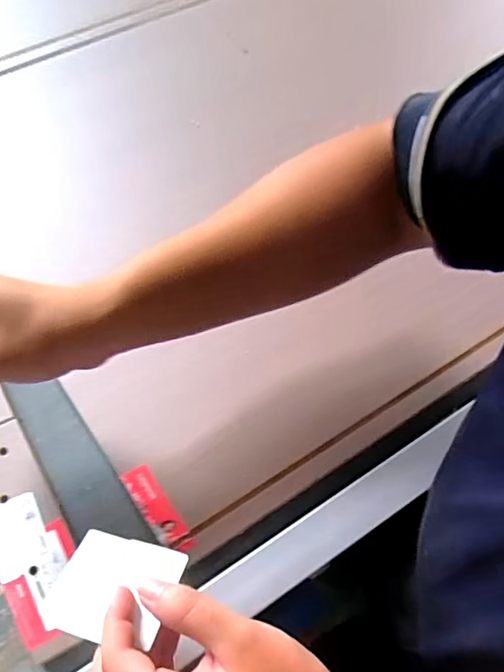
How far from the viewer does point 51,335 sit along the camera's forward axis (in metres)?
0.290

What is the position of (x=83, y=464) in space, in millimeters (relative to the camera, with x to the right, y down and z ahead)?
(-144, 115, 398)

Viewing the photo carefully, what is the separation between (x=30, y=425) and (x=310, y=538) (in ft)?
0.850

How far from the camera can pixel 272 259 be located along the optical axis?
35.9cm

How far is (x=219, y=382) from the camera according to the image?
17.03 inches

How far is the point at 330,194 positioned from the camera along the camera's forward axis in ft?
1.186

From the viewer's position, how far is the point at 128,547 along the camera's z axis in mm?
281

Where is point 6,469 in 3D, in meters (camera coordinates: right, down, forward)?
(-0.202, 0.114, 0.376)

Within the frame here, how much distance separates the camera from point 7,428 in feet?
1.301

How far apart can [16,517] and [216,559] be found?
0.534ft

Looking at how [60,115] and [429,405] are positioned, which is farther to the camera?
[60,115]

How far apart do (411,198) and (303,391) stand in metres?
0.181

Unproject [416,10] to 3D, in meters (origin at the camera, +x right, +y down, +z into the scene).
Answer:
(0.281, -0.536, 1.072)

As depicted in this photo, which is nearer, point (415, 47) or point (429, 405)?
point (429, 405)

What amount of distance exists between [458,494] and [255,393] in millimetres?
186

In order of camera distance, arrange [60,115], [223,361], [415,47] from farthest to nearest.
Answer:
[415,47] > [60,115] > [223,361]

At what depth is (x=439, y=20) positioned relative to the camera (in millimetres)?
1140

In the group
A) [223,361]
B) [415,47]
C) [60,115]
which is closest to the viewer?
[223,361]

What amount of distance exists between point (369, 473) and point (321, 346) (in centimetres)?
12.4

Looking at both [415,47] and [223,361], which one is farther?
[415,47]

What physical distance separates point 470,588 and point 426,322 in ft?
0.891

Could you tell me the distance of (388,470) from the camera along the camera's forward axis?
415mm

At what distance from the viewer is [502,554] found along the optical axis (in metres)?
0.251
